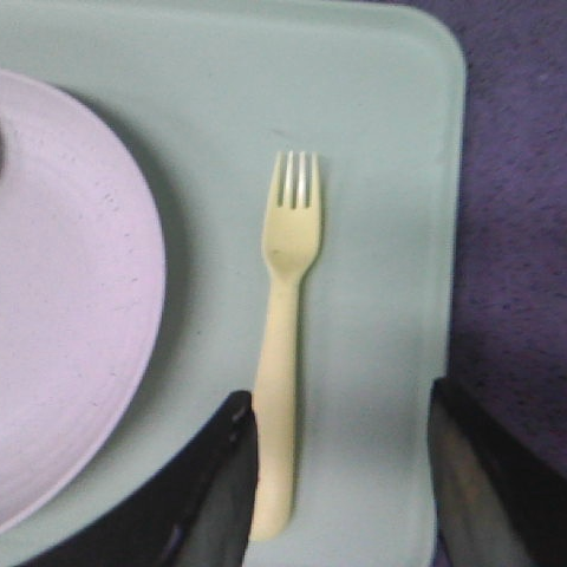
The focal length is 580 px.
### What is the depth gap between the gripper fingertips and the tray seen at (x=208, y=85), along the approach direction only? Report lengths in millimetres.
192mm

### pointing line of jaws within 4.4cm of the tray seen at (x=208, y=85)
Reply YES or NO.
NO

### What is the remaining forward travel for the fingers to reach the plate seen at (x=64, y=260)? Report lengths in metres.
0.140m

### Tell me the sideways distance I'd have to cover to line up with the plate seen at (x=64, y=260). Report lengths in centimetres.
12.3cm to the left

